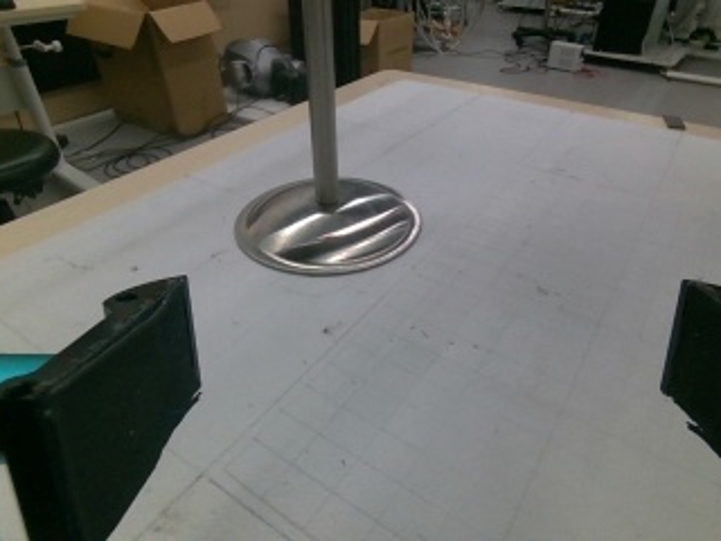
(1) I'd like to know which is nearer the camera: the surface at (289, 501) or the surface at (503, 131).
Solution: the surface at (289, 501)
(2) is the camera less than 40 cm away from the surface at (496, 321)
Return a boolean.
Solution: true
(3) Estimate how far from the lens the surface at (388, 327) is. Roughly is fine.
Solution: 30 cm
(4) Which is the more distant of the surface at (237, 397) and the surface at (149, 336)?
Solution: the surface at (237, 397)
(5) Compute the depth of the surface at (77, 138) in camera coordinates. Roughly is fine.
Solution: 214 cm
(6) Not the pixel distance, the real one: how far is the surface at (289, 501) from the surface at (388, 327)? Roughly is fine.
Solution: 12 cm
